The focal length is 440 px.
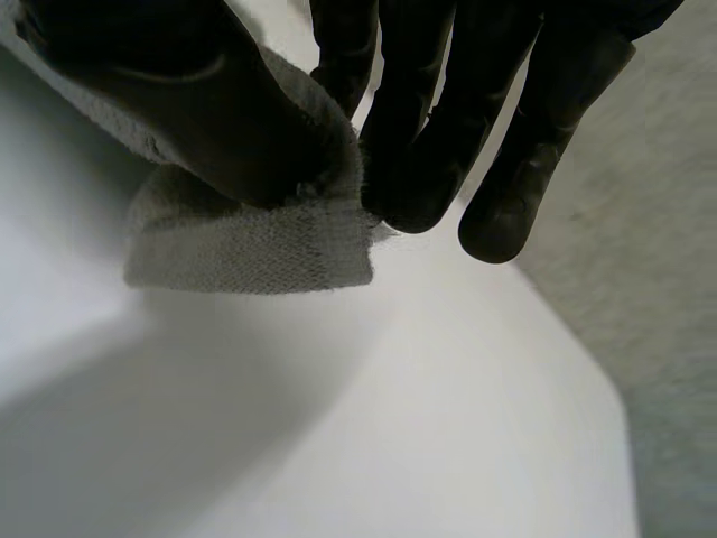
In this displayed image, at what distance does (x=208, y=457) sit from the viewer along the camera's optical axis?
0.186 metres

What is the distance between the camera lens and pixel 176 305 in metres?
0.218

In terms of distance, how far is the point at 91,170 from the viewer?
0.728 feet

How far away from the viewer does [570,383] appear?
0.510 metres

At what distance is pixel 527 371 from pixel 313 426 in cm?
29.2

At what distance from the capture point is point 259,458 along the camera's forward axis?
0.202 meters

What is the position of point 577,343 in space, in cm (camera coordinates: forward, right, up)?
(61.9, 31.4, -11.0)

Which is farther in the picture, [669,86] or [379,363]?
[669,86]

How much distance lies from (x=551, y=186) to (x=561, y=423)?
31.2 cm

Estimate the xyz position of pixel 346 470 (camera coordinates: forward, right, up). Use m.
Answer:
(0.231, -0.004, -0.107)

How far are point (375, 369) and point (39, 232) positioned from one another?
0.200 metres

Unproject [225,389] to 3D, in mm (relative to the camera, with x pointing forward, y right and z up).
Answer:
(210, -61, -59)

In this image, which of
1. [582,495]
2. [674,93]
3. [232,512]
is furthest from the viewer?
[674,93]

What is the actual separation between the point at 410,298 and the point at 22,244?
0.882 feet

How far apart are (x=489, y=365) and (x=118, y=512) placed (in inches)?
12.54

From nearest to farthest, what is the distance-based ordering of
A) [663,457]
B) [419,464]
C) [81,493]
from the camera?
1. [81,493]
2. [419,464]
3. [663,457]

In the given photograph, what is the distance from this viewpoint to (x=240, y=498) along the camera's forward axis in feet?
0.609

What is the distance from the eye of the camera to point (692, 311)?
556 mm

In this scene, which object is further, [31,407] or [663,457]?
[663,457]

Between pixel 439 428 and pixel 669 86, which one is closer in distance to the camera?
pixel 439 428

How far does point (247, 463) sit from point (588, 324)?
0.567m

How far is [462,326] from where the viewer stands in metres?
0.409

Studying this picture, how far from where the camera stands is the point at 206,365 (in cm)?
21.0
